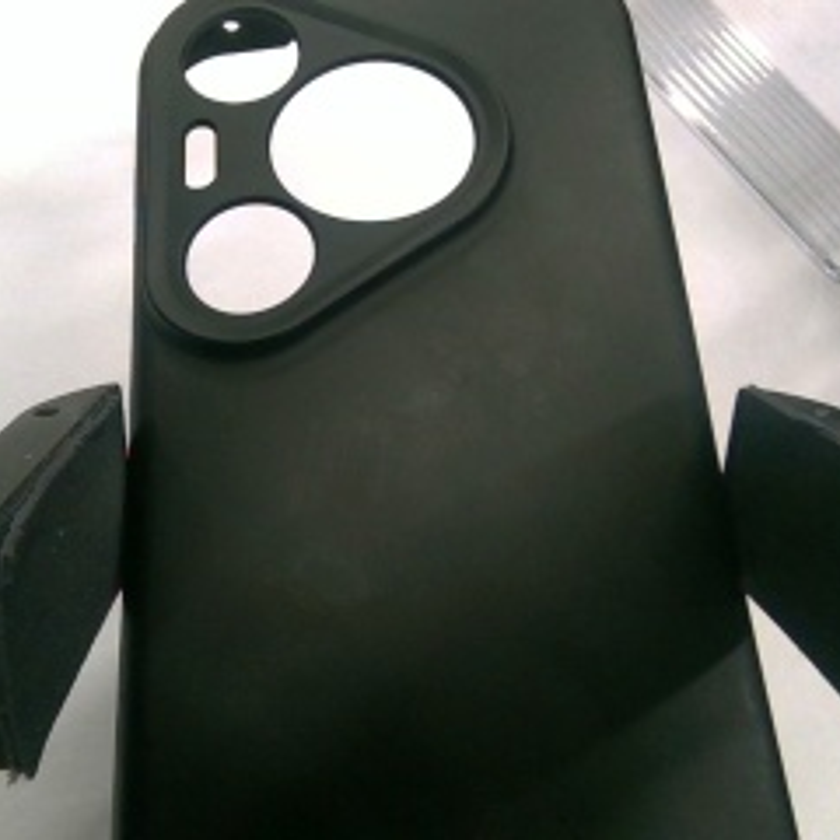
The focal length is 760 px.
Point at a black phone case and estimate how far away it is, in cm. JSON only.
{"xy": [442, 642], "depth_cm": 8.4}
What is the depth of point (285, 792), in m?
0.081
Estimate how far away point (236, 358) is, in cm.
9.5
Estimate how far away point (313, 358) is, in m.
0.094
